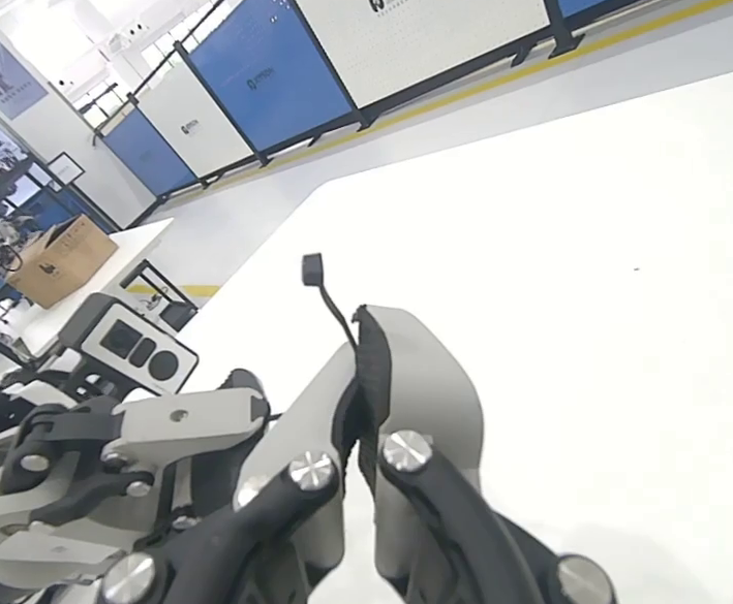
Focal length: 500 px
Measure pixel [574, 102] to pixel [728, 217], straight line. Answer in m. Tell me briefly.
It comes to 1.734 m.
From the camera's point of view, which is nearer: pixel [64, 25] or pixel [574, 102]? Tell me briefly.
Pixel [574, 102] is closer.
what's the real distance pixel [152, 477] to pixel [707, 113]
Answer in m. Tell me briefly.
Roughly 0.438 m.
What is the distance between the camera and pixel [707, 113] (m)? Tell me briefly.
0.361 m from the camera.
